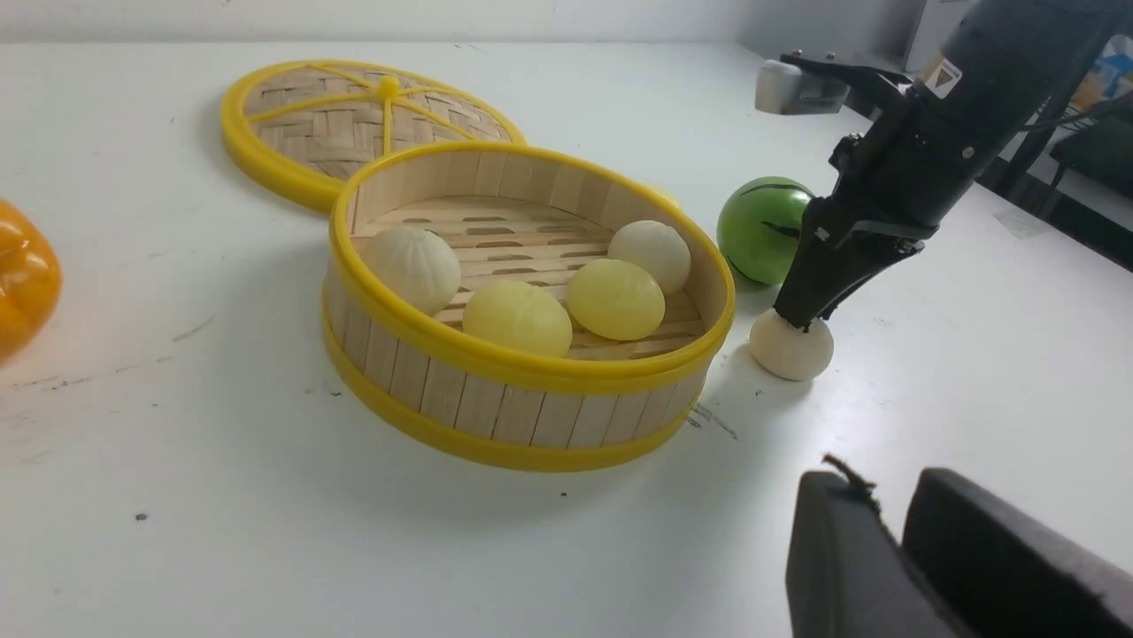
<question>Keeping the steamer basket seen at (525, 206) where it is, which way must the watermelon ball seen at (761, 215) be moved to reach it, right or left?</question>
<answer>left</answer>
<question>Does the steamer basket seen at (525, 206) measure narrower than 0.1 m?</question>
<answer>no</answer>
